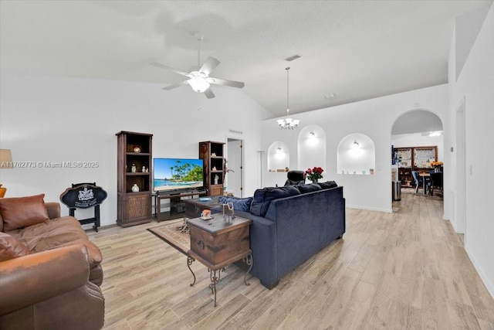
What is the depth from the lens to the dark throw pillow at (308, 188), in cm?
283.2
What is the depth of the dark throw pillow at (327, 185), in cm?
327.0
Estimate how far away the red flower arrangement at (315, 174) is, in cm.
390.2
